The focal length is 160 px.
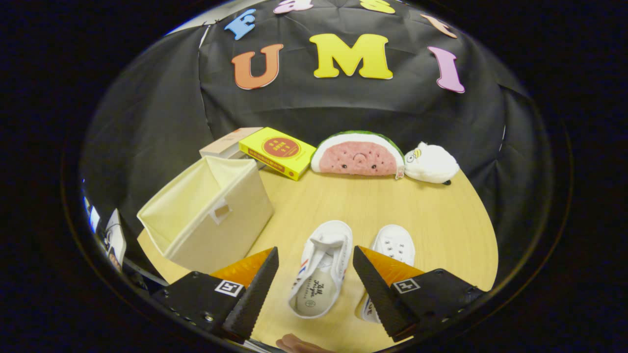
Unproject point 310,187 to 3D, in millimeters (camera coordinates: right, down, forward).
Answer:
(-23, 28, 468)

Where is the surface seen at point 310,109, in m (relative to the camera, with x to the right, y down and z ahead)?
(-0.038, -0.394, 0.701)

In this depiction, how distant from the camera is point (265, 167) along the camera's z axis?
1.922ft

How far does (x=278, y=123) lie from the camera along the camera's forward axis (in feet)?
2.564

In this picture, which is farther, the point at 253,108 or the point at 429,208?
the point at 253,108

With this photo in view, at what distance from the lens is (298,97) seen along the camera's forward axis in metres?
0.676

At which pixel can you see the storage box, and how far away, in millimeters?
[208, 215], 188 millimeters

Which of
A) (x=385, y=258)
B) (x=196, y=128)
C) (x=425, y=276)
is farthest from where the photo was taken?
(x=196, y=128)

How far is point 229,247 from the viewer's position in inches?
9.15

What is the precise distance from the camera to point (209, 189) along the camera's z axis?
0.369m

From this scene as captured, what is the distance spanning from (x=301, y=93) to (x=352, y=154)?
19.19 inches

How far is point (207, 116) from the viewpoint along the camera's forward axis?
79.6 centimetres

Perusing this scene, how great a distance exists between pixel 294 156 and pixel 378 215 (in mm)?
344

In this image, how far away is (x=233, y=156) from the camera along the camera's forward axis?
527 mm

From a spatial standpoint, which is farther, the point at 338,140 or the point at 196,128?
the point at 196,128

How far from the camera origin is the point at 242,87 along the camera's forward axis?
2.215 ft

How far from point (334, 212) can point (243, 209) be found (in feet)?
0.694

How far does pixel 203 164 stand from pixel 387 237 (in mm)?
480
